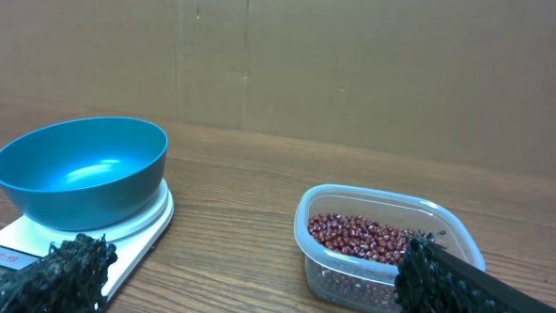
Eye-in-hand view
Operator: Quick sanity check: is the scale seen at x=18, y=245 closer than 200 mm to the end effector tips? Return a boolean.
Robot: False
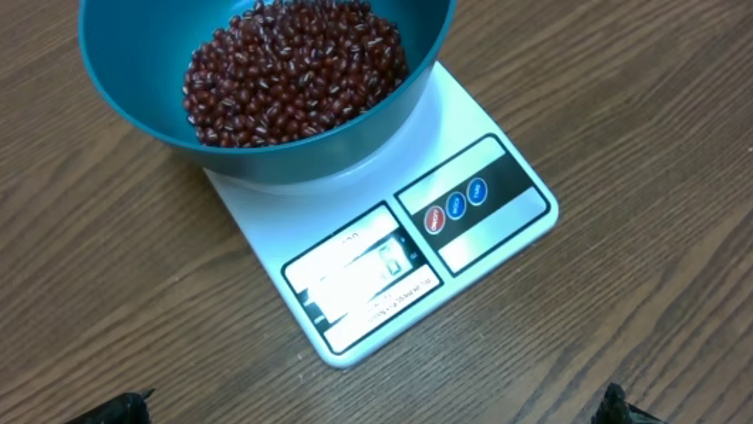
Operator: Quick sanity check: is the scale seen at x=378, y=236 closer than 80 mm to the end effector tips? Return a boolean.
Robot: False
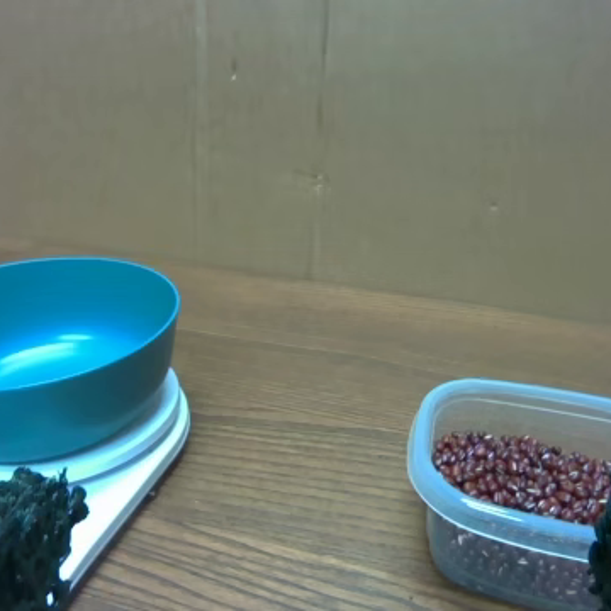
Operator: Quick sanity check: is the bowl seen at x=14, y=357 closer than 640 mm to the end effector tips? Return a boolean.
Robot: True
